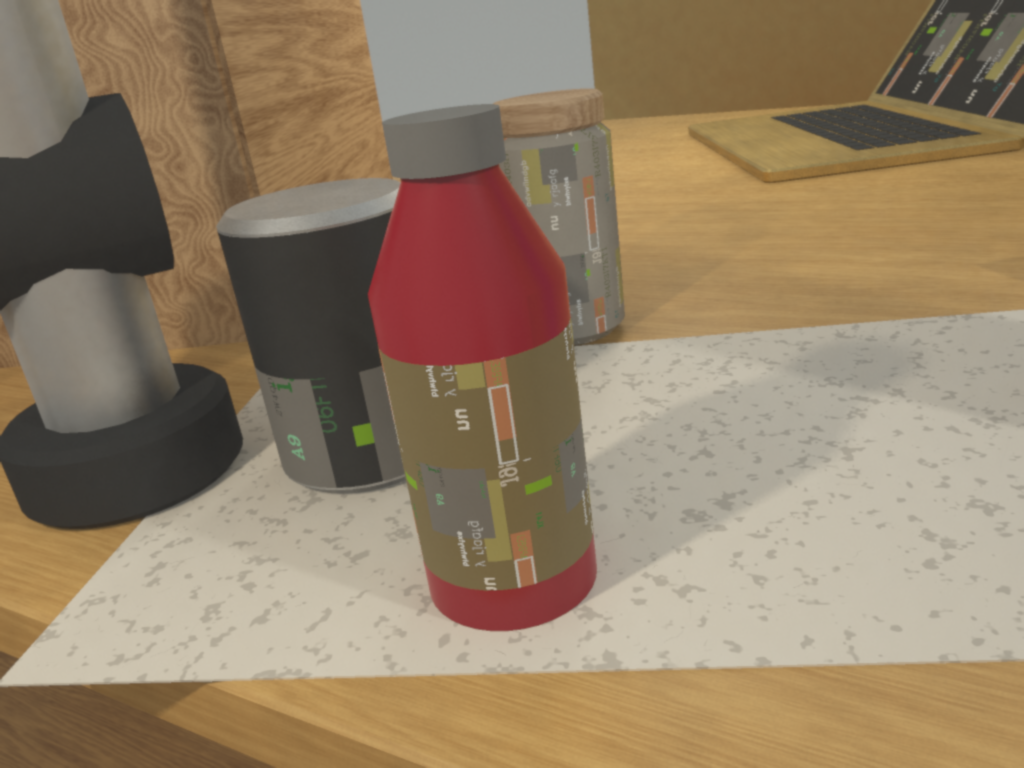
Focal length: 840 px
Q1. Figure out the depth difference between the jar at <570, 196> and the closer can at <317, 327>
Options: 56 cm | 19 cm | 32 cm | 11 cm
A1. 11 cm

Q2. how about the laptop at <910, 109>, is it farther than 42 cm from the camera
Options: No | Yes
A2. Yes

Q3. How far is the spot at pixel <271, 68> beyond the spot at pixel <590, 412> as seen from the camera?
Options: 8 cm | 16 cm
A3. 16 cm

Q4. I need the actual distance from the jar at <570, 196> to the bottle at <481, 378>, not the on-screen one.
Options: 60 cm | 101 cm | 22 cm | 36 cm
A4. 22 cm

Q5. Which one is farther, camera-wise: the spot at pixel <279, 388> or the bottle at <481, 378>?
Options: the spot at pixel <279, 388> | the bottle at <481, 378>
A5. the spot at pixel <279, 388>

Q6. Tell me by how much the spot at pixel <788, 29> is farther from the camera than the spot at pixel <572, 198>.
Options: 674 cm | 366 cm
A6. 366 cm

